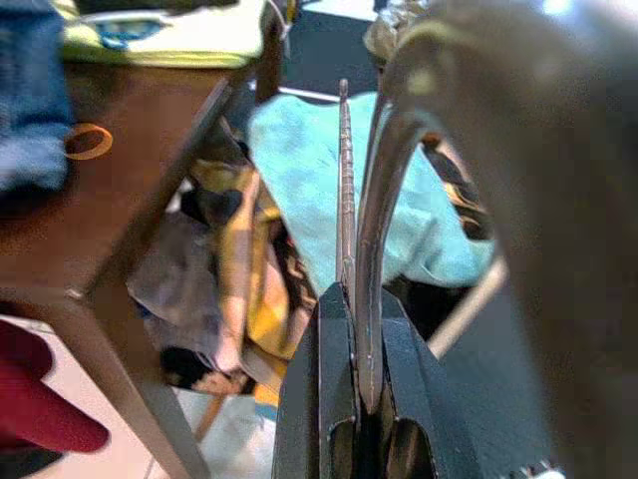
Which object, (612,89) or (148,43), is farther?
(148,43)

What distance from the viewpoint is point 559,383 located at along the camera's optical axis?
0.173ft

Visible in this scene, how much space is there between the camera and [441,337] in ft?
1.376

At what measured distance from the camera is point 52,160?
28.7cm

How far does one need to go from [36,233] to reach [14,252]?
18mm

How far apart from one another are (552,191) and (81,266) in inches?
10.54

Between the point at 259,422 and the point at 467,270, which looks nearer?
the point at 467,270

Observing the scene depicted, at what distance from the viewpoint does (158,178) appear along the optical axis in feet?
1.034

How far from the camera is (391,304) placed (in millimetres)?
86

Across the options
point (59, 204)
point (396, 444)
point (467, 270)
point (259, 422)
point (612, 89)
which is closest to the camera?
point (612, 89)

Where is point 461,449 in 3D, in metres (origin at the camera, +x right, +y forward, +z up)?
(0.022, 0.061, -0.033)

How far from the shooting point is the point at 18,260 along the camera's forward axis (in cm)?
24.7

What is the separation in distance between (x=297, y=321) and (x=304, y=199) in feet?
0.430

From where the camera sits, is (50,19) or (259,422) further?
(259,422)

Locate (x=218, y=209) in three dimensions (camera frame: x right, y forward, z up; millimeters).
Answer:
(-109, 441, 26)

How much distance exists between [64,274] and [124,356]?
11.5 centimetres

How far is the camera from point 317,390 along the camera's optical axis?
6.9 centimetres

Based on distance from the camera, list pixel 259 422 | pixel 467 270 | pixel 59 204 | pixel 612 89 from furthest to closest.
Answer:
pixel 259 422
pixel 467 270
pixel 59 204
pixel 612 89

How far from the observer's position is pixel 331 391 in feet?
0.222

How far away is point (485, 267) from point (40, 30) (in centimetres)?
44.1

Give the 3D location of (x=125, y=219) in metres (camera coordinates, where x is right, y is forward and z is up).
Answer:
(-0.134, 0.280, 0.010)

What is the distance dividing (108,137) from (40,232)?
113 millimetres

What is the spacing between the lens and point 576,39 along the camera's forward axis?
1.59 inches
